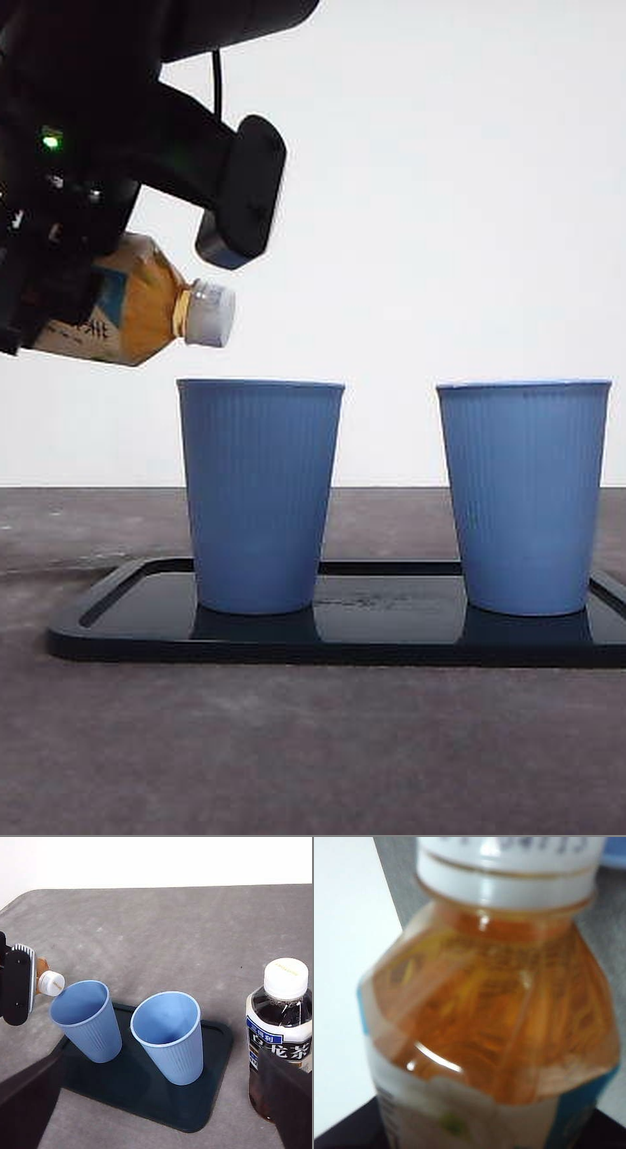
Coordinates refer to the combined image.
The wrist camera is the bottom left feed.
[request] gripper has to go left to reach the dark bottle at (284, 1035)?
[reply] no
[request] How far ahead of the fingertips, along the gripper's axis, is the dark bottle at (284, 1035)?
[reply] 10.2 cm
